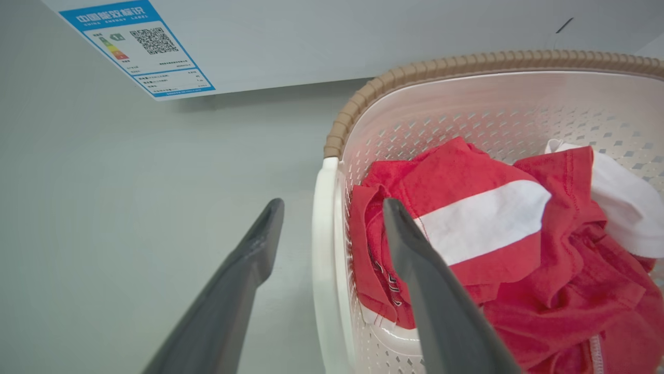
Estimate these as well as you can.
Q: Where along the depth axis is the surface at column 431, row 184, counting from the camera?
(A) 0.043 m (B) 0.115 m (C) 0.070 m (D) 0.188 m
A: (D) 0.188 m
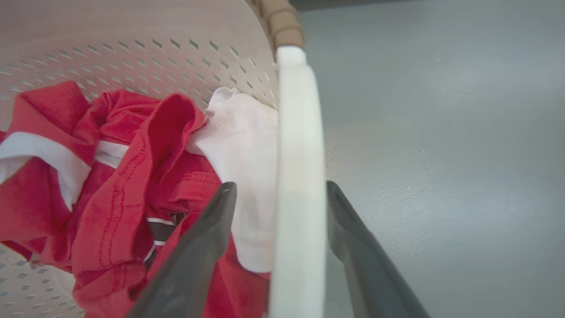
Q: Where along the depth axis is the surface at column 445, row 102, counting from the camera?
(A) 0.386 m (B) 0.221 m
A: (B) 0.221 m
